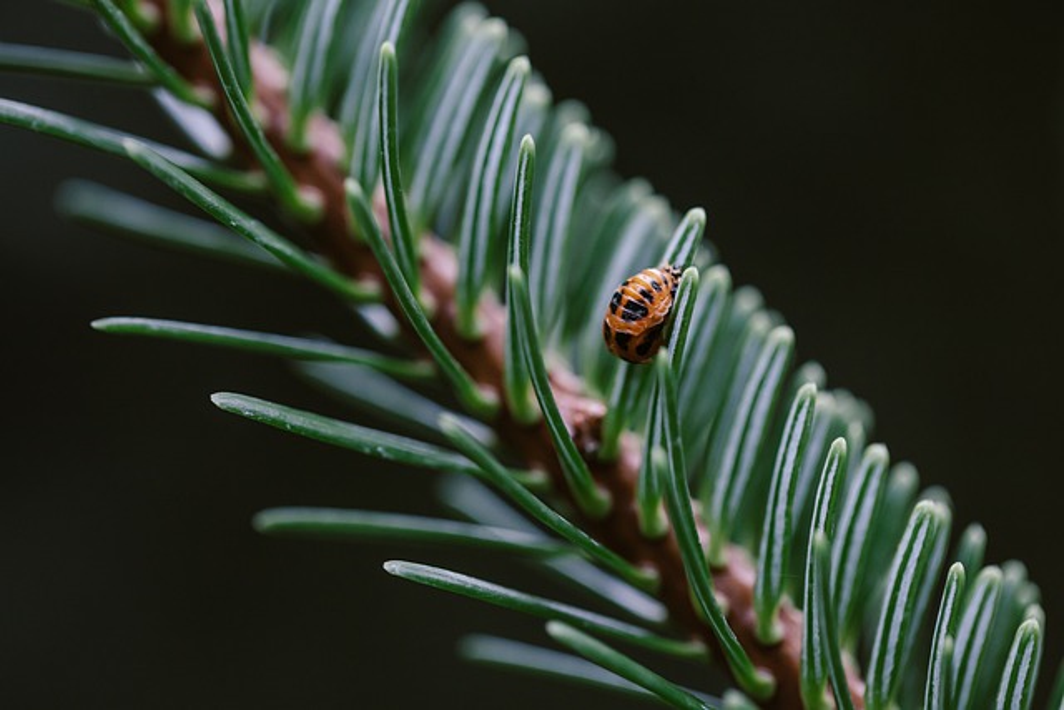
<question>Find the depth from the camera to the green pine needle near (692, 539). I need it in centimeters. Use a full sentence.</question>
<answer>From the viewpoint of this photo, the green pine needle near (692, 539) is 9.4 cm away.</answer>
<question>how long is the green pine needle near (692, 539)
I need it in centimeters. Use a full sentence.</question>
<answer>The object referred to as the green pine needle near (692, 539) is roughly 2.0 cm long.</answer>
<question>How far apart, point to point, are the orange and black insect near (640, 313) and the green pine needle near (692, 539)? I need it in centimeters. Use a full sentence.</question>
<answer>The vector from the orange and black insect near (640, 313) to the green pine needle near (692, 539) has a length of 1.6 cm.</answer>
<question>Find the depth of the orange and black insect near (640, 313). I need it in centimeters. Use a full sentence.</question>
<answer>The orange and black insect near (640, 313) has a depth from the camera of 10.3 cm.</answer>
